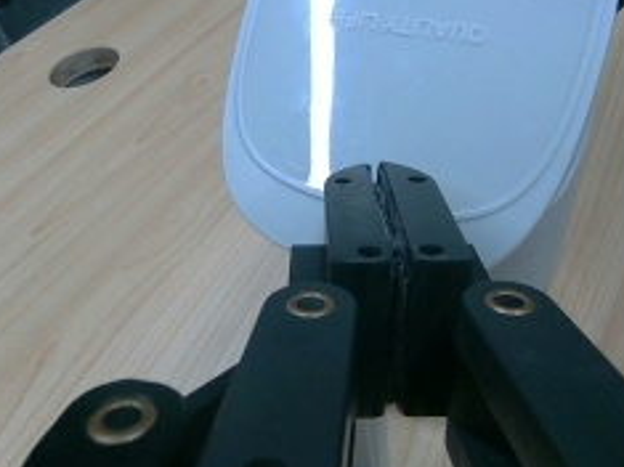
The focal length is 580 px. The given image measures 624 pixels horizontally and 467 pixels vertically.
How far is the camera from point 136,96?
1.198ft

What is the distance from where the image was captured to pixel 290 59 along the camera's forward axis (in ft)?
0.419

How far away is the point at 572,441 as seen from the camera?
0.165ft

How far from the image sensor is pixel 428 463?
0.624 feet

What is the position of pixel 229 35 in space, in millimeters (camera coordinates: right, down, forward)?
(-57, -137, 399)

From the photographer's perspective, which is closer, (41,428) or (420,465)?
(420,465)

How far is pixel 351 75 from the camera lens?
0.120 meters

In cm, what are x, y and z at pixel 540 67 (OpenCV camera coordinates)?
(4.4, -3.2, 10.8)

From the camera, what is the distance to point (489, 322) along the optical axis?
0.221 feet

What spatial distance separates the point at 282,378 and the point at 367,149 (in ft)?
0.222

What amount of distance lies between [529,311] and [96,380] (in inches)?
8.05

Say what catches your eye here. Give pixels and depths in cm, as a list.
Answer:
- lid [423, 51]: 11.3 cm

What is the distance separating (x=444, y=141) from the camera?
0.111m

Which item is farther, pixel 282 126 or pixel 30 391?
pixel 30 391

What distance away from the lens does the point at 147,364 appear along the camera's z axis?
0.234 m

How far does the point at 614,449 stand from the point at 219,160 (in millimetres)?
279

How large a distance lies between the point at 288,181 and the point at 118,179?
0.217 metres

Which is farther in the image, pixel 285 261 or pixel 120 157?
pixel 120 157
